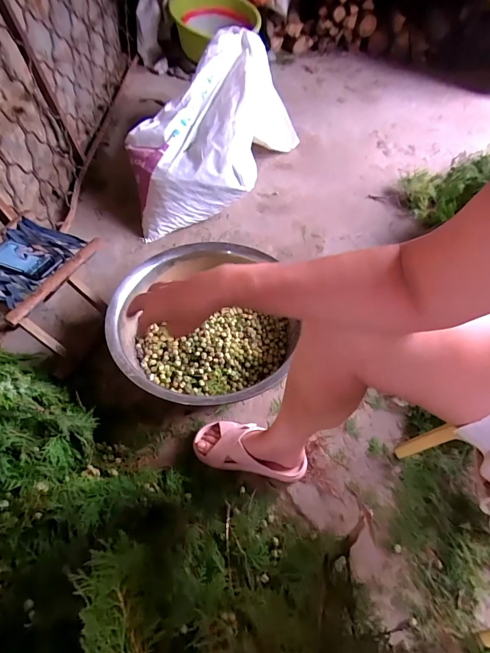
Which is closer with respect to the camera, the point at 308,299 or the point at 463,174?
the point at 308,299

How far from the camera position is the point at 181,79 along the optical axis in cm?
180.0

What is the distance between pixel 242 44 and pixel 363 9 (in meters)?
1.30

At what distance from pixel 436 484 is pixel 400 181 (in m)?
1.03

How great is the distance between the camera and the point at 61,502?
1.936 feet

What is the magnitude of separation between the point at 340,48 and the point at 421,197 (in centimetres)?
158.8

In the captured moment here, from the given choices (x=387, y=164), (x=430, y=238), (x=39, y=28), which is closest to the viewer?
(x=430, y=238)

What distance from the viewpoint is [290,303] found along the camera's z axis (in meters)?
0.38

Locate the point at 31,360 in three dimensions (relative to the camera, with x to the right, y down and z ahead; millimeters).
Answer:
(-521, 82, 890)

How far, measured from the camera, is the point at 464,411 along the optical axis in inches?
17.52

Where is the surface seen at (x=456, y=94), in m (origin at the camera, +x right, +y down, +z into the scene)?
(1.015, -1.114, 1.750)

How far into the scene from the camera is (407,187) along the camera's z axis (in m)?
1.28

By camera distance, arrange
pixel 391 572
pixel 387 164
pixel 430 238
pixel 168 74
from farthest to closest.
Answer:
1. pixel 168 74
2. pixel 387 164
3. pixel 391 572
4. pixel 430 238

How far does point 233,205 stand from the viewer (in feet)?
3.91

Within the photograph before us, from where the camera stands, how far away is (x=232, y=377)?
2.705 ft

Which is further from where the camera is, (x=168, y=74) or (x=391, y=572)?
(x=168, y=74)

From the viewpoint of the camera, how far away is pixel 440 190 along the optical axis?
1.22 m

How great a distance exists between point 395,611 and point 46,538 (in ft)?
1.94

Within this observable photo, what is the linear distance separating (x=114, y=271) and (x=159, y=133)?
45.8 centimetres

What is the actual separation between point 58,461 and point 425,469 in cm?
72.0

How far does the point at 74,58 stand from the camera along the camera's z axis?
1.31 meters

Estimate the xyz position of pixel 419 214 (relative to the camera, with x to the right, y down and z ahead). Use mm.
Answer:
(527, -337, 1099)

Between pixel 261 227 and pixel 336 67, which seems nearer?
pixel 261 227
